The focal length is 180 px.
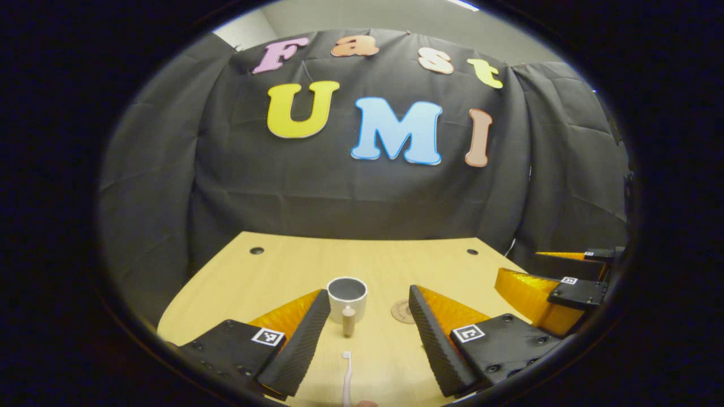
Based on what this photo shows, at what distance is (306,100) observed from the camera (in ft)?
1.689

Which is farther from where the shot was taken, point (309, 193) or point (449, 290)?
point (309, 193)

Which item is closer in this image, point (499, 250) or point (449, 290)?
point (449, 290)

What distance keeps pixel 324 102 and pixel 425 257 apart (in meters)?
0.684

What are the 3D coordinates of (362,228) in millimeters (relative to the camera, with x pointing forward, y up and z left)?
(637, -85, -5)

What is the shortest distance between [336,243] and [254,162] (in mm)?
455

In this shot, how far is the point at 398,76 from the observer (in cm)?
48.8

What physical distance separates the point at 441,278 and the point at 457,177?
40.9cm

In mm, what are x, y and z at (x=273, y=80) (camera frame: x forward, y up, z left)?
(475, 562, 345)

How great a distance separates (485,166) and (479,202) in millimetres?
170

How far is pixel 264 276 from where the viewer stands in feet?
1.302

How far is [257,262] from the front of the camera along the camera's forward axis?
0.453 m

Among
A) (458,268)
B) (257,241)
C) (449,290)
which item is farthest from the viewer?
(257,241)

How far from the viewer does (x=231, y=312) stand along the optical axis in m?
0.237

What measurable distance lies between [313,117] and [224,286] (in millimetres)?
639

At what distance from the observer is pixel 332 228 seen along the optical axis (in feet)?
2.087

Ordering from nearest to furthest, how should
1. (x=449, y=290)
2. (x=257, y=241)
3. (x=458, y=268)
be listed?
1. (x=449, y=290)
2. (x=458, y=268)
3. (x=257, y=241)

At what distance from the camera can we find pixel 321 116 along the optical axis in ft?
1.738

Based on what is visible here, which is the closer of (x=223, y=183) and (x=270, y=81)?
(x=270, y=81)

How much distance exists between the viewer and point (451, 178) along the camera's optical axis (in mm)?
598

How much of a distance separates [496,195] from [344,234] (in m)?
0.650

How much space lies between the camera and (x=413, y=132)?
551 millimetres

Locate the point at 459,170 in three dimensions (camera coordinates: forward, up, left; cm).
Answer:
(59.1, 15.2, -36.4)
